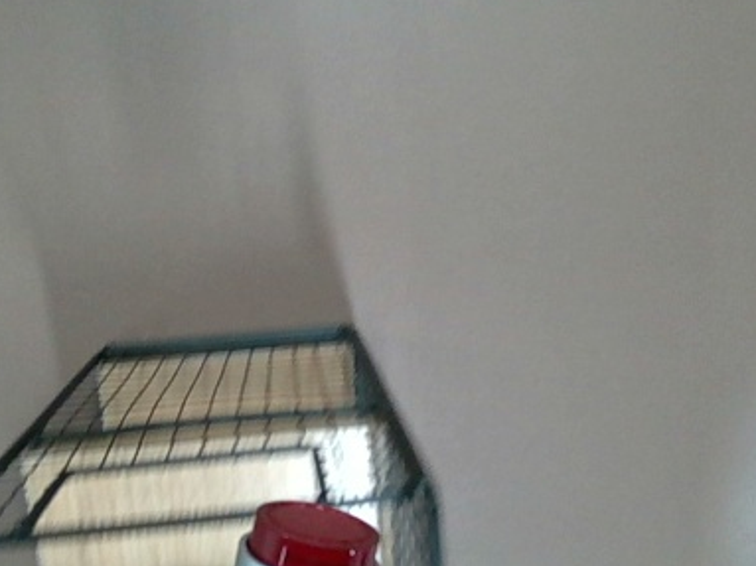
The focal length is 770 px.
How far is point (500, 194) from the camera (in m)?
0.46
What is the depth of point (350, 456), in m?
0.33
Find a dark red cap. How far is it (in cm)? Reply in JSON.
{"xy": [312, 541], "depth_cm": 13.3}
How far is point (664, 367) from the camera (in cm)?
49.2
